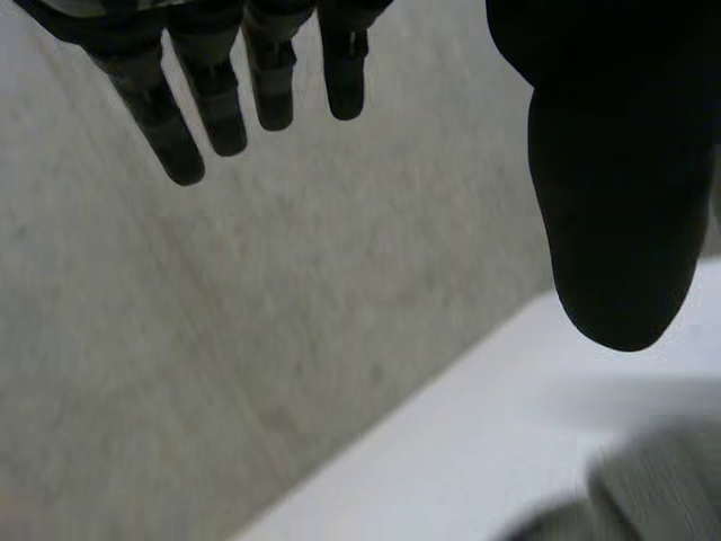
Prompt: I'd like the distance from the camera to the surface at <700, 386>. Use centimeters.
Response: ~42.3 cm.

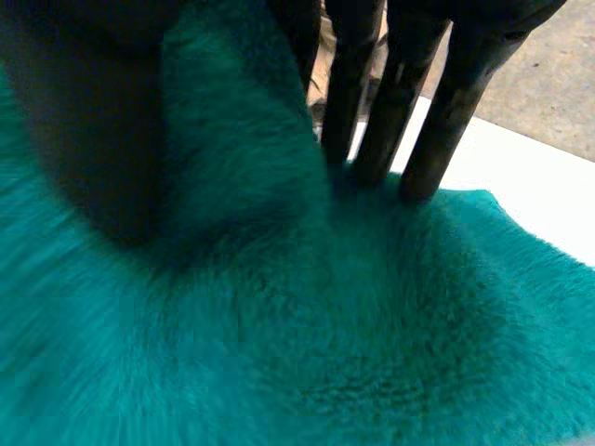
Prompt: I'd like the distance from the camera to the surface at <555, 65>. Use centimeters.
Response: ~52.7 cm.

